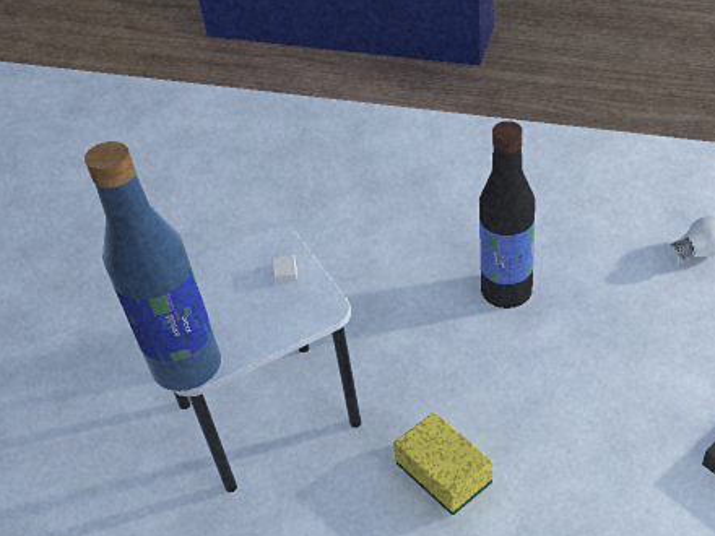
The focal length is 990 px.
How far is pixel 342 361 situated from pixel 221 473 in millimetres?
159

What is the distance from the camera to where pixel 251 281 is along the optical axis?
0.95 metres

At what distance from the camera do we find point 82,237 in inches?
50.20

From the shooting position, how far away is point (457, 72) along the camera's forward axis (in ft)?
9.33

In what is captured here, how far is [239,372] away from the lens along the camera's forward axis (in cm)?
87.3

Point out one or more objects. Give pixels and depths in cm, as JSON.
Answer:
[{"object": "sponge", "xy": [444, 463], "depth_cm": 93.9}, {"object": "bottle", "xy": [151, 276], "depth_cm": 76.6}]

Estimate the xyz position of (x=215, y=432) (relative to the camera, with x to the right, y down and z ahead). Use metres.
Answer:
(-0.129, 0.151, 0.923)

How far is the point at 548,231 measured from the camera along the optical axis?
119.9 cm

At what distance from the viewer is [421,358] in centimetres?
108.1

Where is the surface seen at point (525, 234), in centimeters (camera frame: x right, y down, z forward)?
(17.9, -3.6, 104.3)

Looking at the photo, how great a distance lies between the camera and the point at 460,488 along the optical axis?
91.9 centimetres

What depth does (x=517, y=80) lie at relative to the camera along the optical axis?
2791mm
